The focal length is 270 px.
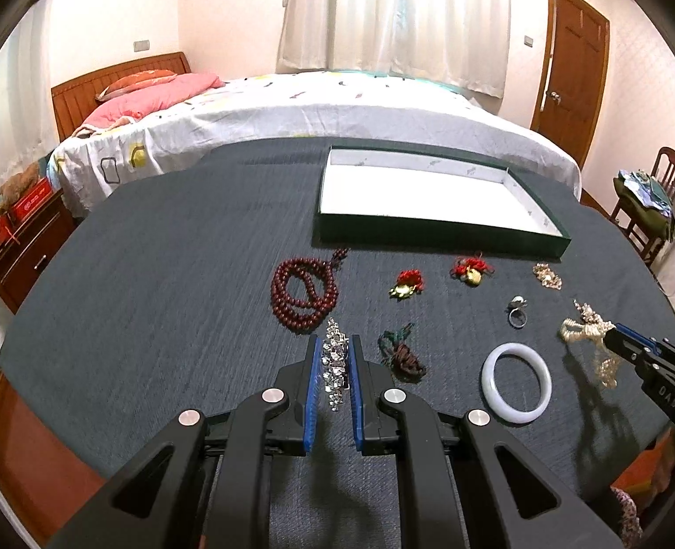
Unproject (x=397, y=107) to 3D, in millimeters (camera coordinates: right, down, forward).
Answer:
(146, -403, 553)

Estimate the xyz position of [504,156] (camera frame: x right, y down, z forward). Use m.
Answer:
(0.441, -0.311, 0.567)

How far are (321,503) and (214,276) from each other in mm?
214

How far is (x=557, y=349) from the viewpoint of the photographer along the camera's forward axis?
7.33 inches

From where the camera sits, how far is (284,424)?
0.066 metres

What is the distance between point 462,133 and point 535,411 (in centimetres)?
63.5

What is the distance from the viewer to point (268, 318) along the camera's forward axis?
21.2 cm

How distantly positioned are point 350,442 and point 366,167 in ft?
1.284

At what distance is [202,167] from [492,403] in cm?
54.4

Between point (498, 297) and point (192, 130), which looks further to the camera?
point (192, 130)

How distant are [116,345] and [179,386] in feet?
0.289

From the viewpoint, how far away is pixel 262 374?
0.177m

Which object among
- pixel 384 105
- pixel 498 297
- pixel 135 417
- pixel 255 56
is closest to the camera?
pixel 135 417

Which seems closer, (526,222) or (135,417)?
(135,417)

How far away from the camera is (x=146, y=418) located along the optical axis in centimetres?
14.1

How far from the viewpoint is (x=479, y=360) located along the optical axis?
185 mm

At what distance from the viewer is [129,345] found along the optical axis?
0.596 feet

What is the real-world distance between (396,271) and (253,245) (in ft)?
0.484

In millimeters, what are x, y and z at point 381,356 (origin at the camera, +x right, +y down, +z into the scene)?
(32, 60, 191)

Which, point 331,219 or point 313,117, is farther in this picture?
point 313,117

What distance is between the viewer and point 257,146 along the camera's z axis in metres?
0.538

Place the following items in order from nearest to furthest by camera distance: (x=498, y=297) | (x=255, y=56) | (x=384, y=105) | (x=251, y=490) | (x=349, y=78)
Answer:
(x=251, y=490)
(x=498, y=297)
(x=384, y=105)
(x=349, y=78)
(x=255, y=56)

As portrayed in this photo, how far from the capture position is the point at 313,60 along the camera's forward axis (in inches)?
58.05
